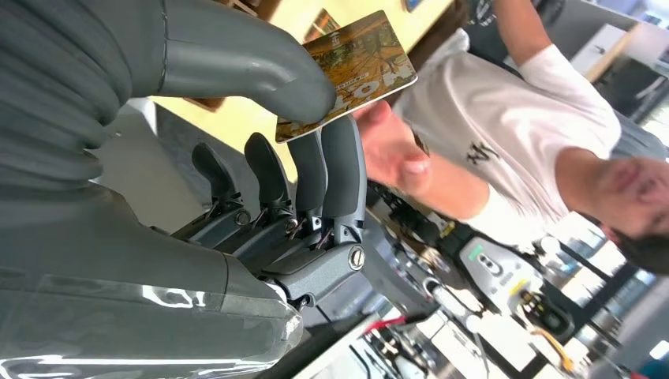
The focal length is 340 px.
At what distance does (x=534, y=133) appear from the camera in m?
0.65

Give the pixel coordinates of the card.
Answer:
(355, 70)

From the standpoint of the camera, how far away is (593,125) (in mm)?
642
